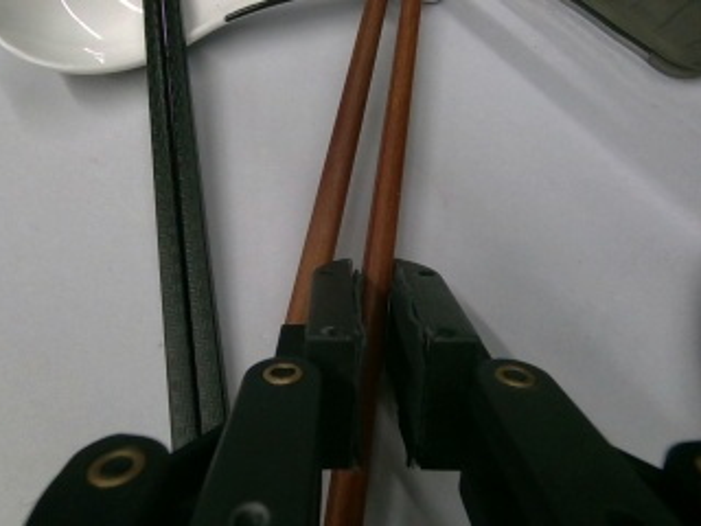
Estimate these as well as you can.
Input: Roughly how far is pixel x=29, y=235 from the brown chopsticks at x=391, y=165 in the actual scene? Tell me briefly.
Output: Estimated: 9.9 centimeters.
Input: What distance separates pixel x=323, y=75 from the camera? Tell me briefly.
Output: 14.2 centimeters or so.
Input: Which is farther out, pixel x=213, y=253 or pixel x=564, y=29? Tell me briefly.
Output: Pixel x=564, y=29, it's more distant.
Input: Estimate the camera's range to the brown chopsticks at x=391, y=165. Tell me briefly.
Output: Close to 11.4 centimeters.
